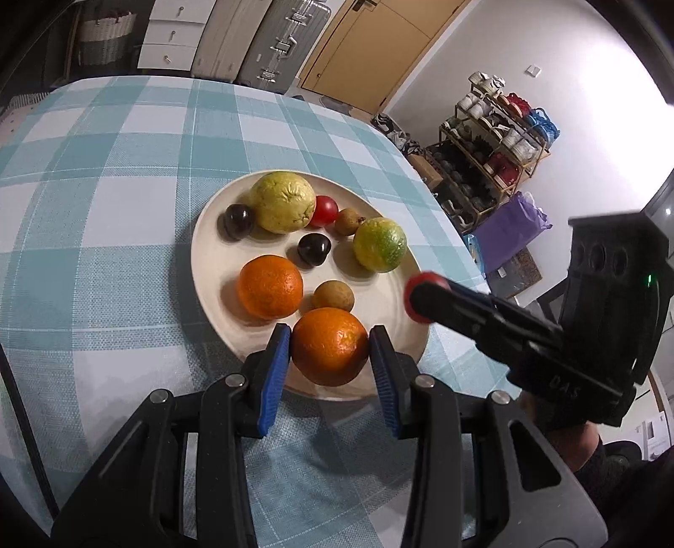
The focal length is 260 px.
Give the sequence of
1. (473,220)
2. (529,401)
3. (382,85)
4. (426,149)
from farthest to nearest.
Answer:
(382,85), (426,149), (473,220), (529,401)

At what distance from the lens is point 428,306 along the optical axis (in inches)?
5.20

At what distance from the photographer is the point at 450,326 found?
125mm

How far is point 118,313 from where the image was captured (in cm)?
11.6

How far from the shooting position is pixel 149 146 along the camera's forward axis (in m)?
0.193

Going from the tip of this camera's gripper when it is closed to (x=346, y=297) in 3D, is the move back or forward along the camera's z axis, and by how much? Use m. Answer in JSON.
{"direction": "forward", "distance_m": 0.043}

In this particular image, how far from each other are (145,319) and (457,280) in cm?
35.3

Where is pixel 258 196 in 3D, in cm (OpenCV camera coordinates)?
(-5.2, -4.9, 17.7)

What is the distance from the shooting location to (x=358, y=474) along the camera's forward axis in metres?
0.132

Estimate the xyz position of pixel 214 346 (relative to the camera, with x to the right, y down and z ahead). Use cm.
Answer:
(-7.1, 5.0, 14.1)

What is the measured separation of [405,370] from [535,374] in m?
0.067

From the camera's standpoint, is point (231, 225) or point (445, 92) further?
point (445, 92)

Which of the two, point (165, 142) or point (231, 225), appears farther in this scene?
point (165, 142)

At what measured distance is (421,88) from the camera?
1.917 m

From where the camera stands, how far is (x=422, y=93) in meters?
1.919

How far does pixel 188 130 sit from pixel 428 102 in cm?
234.7

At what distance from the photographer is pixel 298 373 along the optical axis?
0.145m

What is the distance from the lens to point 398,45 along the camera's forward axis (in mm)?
1628

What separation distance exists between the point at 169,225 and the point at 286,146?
0.195 metres

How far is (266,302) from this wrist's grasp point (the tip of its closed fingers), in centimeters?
4.0

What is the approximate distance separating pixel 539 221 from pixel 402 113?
1.682 metres

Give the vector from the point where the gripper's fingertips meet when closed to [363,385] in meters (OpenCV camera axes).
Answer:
(0.022, 0.047, 0.030)

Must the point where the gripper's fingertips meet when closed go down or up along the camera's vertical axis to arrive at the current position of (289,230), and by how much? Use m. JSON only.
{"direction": "up", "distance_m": 0.059}

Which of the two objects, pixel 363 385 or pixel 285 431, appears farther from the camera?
pixel 363 385

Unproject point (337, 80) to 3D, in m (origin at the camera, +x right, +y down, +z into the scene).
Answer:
(0.063, -1.608, 1.860)

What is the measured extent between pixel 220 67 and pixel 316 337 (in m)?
1.657

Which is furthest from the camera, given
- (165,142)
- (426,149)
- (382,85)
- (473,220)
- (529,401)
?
(382,85)
